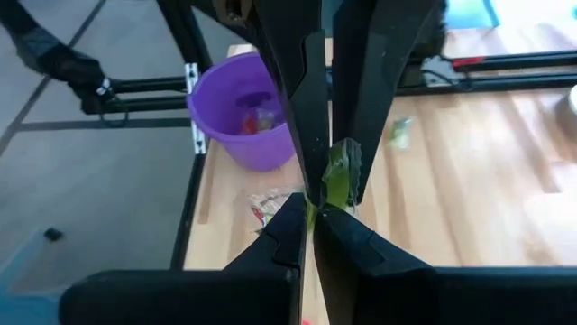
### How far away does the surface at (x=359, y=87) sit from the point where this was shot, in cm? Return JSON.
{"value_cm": 8.4}

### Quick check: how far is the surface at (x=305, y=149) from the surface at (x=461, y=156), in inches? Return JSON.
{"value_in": 18.1}

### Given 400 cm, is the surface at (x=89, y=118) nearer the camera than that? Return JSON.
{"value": true}

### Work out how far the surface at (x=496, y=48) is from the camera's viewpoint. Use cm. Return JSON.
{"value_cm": 57.6}

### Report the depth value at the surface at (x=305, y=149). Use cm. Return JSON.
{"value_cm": 8.5}

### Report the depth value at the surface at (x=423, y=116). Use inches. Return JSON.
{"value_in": 20.0}

